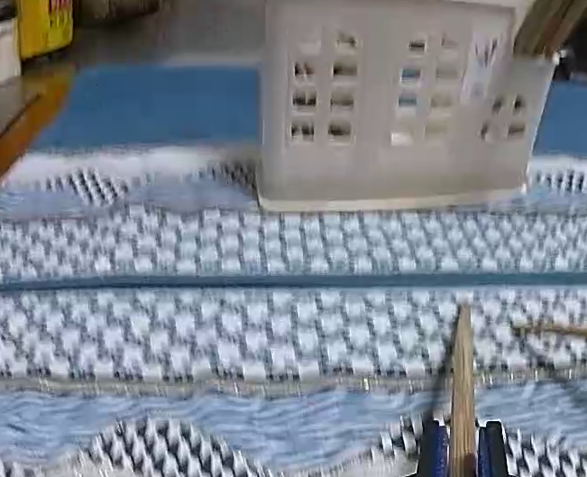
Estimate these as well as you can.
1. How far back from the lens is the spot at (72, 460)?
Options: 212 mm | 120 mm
212 mm
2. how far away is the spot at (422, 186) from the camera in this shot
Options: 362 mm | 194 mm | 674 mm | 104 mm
362 mm
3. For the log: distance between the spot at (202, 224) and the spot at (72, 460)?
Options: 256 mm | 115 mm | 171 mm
171 mm
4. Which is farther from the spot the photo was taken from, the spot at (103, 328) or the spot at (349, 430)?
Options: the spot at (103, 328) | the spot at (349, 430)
the spot at (103, 328)
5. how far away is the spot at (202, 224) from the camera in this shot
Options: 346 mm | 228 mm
346 mm
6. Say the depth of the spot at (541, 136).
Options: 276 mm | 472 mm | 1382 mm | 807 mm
472 mm
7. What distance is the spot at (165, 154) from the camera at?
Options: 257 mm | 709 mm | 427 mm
427 mm
